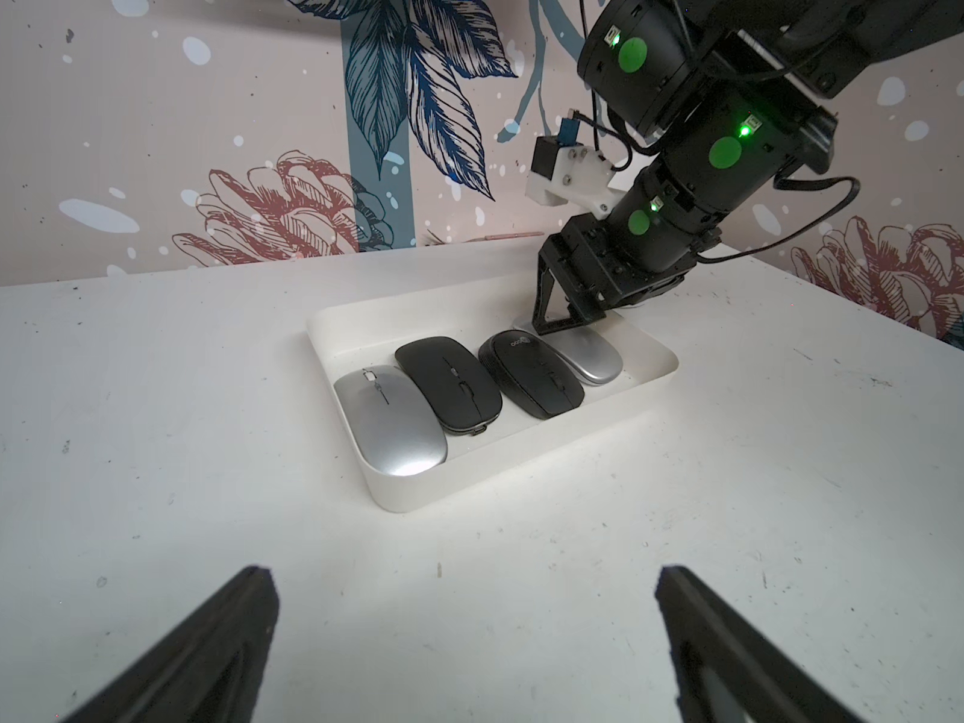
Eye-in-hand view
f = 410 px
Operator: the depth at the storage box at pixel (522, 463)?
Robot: ~28.8 centimetres
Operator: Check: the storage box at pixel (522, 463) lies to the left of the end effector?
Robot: No
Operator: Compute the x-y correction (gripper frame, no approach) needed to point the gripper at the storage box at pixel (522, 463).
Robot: Right 3.8 centimetres, down 10.7 centimetres
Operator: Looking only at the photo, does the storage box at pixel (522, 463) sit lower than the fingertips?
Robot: No
